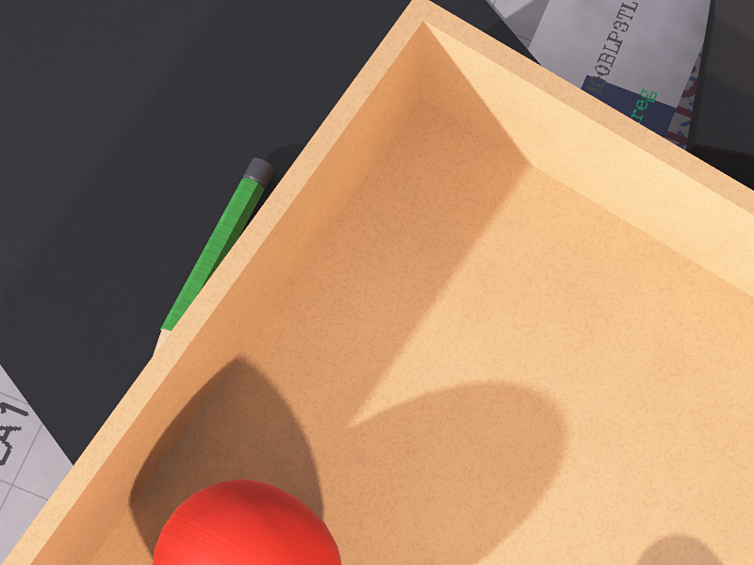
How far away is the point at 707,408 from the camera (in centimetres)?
84.3

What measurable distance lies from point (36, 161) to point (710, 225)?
27.3 cm

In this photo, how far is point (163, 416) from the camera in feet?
2.629

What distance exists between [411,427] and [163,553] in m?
0.120

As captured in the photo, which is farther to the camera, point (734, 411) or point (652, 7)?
point (652, 7)

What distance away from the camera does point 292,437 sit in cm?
84.0

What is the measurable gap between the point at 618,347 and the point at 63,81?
25.3cm

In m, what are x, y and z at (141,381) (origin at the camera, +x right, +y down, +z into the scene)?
(-0.084, 0.035, 0.773)

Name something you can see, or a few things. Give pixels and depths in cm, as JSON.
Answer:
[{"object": "pencil", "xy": [221, 238], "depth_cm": 86.1}]

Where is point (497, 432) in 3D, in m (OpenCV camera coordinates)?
(0.047, 0.058, 0.840)

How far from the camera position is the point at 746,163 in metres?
0.849

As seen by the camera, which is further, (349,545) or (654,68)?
(654,68)

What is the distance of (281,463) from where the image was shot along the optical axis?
837 mm

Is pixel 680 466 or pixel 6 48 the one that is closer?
pixel 680 466

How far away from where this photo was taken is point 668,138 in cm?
88.5

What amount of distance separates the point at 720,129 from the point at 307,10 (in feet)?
0.595

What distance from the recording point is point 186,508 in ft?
2.546

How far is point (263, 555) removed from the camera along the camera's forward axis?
0.755 meters
